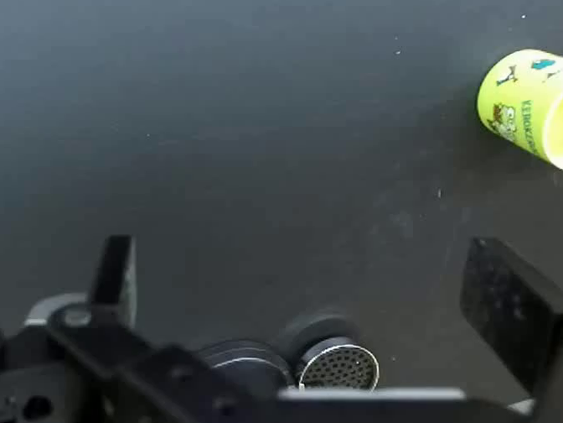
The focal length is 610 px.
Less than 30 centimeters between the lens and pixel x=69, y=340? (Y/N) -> Y
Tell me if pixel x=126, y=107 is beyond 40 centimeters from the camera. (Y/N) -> Y
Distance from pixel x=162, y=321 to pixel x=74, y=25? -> Just about 30.8 centimeters.
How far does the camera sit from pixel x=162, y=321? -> The camera is 63.0 centimeters from pixel x=162, y=321.
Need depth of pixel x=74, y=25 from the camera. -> Estimated at 48.1 centimeters.
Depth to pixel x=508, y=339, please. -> 15.0 centimeters from the camera.
